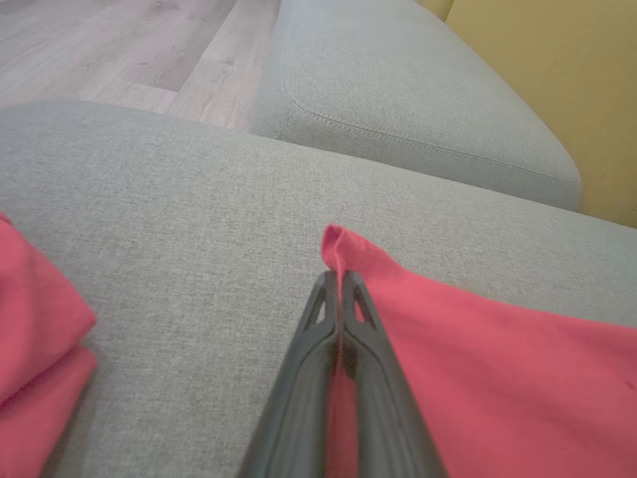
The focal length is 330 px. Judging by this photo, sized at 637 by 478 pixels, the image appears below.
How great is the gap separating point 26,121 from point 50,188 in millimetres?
94

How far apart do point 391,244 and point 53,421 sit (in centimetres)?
18.5

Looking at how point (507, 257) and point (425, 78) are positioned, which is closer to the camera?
point (507, 257)

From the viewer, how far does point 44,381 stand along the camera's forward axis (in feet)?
0.353

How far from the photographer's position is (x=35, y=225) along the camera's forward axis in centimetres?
17.2

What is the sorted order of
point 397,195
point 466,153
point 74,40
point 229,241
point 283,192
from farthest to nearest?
point 74,40 → point 466,153 → point 397,195 → point 283,192 → point 229,241

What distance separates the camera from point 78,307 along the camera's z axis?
0.396ft

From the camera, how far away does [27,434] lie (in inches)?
3.70

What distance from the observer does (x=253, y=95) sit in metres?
1.146

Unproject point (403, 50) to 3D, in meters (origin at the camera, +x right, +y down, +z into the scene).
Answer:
(0.159, -0.353, 0.608)

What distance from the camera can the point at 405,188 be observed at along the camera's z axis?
0.278 m

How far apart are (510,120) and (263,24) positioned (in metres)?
1.611

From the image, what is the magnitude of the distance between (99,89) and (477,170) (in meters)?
1.029

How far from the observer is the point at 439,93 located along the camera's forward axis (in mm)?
513

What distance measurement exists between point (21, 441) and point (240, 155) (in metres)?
0.210

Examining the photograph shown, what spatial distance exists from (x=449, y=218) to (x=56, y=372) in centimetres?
25.4

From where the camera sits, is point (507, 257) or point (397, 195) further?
point (397, 195)

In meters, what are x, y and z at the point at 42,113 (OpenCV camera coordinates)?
(-0.210, -0.096, 0.254)

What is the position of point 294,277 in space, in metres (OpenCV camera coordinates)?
(-0.013, 0.022, 0.180)

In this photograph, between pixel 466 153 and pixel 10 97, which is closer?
pixel 466 153

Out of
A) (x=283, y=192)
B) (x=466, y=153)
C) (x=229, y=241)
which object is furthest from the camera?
(x=466, y=153)

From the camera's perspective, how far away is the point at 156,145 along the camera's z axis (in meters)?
0.246

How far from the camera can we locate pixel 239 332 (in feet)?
0.497
